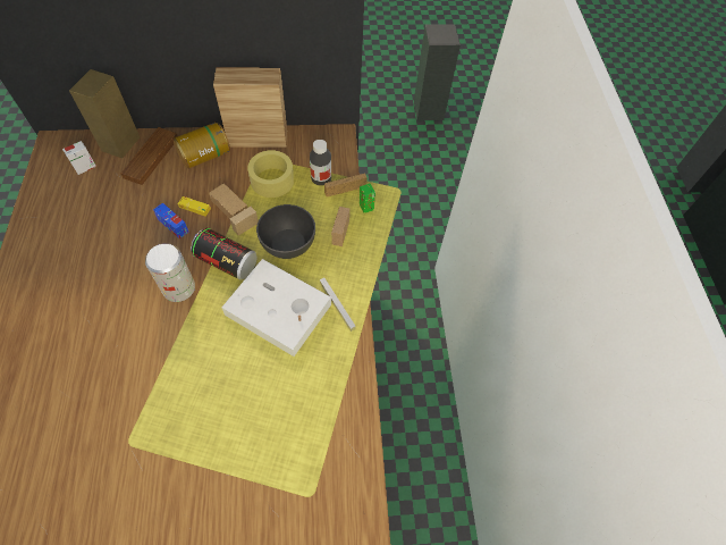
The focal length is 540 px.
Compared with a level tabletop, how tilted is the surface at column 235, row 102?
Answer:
90°.
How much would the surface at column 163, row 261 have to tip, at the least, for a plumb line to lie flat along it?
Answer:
90°.
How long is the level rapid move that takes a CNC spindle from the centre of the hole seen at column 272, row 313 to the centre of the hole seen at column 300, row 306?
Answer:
0.06 m.
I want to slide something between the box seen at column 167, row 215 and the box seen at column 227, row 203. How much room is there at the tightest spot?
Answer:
0.09 m.
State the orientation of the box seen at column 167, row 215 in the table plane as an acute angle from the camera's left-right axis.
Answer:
42°.
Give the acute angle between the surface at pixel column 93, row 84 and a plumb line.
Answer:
90°.
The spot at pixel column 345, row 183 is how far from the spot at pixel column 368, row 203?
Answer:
0.08 m.
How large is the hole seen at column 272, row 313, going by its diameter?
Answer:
0.02 m.
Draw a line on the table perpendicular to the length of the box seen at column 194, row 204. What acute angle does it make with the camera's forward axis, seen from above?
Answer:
20°.
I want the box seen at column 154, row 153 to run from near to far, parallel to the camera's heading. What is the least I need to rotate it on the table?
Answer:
17°.
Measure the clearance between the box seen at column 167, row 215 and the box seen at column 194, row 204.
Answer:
0.03 m.
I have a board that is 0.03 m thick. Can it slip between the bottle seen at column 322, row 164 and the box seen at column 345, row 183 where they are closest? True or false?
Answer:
False.
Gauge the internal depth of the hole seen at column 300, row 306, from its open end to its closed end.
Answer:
0.02 m.
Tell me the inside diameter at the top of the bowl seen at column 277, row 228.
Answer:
0.12 m.
